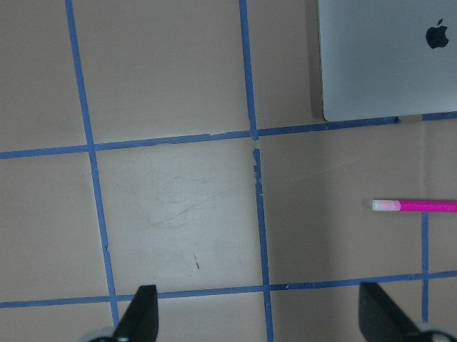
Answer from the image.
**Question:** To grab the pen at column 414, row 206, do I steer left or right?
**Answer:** From what I can see, right.

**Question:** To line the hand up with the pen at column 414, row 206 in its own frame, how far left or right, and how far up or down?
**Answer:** Move the gripper 0.252 metres to the right and 0.029 metres down.

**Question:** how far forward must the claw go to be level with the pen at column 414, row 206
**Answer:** 0.320 metres ahead.

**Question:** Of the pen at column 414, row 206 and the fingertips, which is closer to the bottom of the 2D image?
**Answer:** The fingertips are nearer the bottom of the 2D image than the pen at column 414, row 206.

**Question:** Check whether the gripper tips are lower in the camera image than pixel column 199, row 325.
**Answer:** No.

